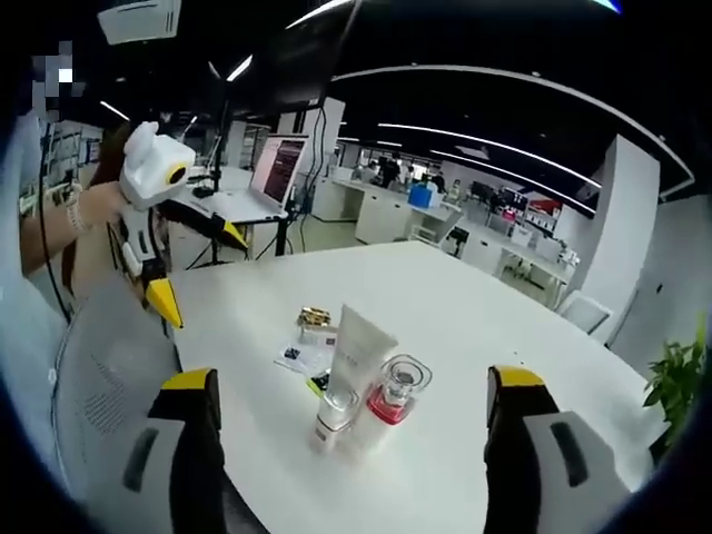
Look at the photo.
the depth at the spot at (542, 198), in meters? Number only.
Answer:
3.961
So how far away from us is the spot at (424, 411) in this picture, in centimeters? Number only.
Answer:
30.5
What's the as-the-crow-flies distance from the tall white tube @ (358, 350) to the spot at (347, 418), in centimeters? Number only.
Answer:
7.0
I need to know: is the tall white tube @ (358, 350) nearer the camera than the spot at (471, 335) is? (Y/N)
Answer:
Y
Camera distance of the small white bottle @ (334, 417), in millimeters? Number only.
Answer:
182
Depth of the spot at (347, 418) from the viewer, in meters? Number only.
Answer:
0.187
